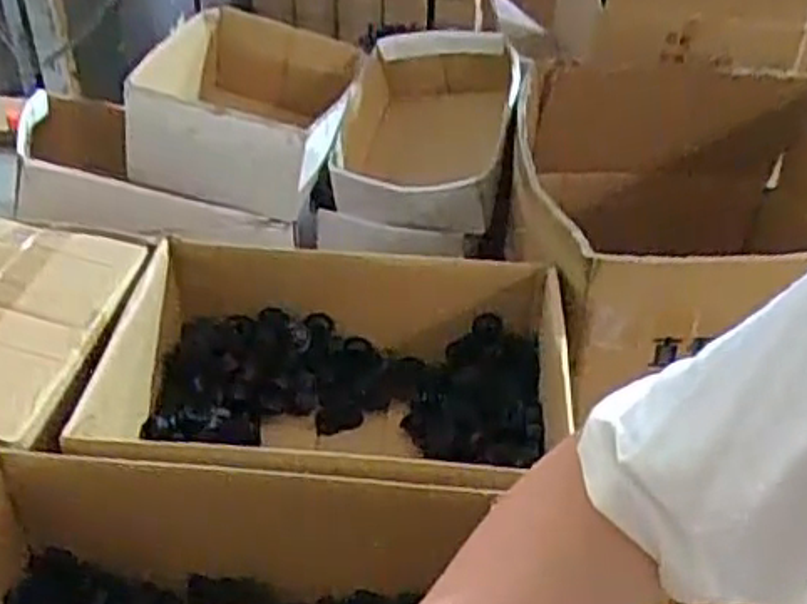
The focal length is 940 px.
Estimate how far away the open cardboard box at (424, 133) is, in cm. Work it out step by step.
Edge pixels: (447, 30), (402, 228)
True span: about 20.8 cm
Span in the image = sqrt((447 - 402)^2 + (228 - 30)^2) = 203 px
Distance = focal length * true span / span in the image = 940 * 20.8 / 203 = 96.3 cm
